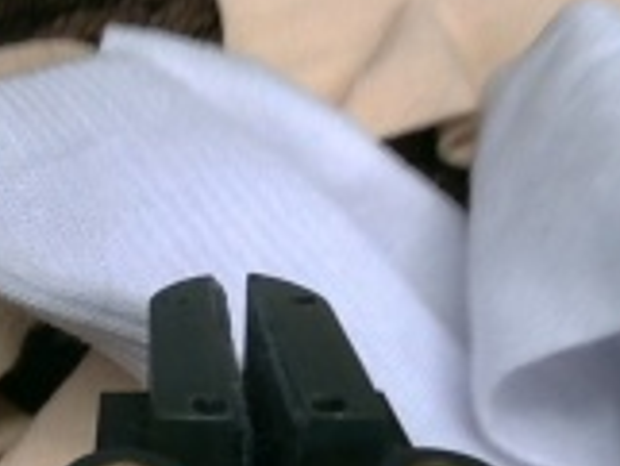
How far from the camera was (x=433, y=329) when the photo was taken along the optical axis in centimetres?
13.4

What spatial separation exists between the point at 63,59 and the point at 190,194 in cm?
6.8

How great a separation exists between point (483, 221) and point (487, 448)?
41 mm

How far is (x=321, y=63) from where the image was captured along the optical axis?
198 millimetres

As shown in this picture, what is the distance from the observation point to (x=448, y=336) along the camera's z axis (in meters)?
0.14

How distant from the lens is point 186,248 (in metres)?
0.12

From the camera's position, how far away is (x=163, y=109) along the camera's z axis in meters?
0.14

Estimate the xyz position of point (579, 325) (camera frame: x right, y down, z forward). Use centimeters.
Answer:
(3.7, 1.3, 12.5)

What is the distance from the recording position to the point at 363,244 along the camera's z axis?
140 mm

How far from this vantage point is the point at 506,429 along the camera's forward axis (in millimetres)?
131

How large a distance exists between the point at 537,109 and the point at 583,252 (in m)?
0.03

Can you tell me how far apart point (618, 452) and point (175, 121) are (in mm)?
87

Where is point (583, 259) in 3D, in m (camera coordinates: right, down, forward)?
(0.038, 0.004, 0.130)

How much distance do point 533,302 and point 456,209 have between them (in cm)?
4.6

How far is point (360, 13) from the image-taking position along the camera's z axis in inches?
8.10

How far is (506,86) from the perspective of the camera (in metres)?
0.17

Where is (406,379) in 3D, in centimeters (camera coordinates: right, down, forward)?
(1.3, 2.1, 12.2)

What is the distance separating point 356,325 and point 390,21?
10.2 centimetres
